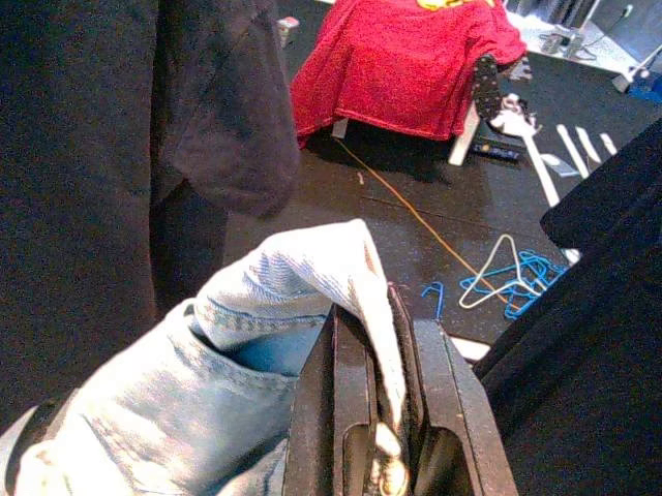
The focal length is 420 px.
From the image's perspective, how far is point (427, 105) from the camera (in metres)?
1.170

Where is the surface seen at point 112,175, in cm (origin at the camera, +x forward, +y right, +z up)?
(34.0, -18.4, 5.8)

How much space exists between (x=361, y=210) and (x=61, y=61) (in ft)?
3.170

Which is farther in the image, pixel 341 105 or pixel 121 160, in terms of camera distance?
pixel 341 105

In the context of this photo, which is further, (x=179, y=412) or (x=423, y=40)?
(x=423, y=40)

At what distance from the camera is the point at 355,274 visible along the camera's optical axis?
7.9 cm

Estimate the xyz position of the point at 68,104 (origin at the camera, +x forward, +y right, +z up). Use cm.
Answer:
(29.2, -19.0, 10.1)

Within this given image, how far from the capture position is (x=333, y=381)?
7.1cm

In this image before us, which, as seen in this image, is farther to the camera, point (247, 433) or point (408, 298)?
point (247, 433)

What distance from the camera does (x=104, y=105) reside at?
0.305 metres

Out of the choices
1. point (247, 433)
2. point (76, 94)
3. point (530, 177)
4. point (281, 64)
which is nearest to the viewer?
point (247, 433)

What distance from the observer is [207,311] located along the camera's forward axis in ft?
0.351

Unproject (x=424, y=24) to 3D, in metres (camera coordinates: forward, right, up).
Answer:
(1.161, 0.260, 0.626)

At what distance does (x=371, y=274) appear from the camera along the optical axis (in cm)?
8.1

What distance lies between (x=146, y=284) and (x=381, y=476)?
42.9cm

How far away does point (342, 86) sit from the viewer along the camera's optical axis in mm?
1169

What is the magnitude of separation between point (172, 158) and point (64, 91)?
0.096 meters

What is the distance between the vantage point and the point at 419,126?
119.4 centimetres

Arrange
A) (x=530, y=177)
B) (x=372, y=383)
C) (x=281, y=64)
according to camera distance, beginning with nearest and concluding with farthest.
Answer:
(x=372, y=383) → (x=281, y=64) → (x=530, y=177)

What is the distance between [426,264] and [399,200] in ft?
0.826

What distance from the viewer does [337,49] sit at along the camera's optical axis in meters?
1.160

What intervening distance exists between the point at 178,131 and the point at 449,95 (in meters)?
0.983
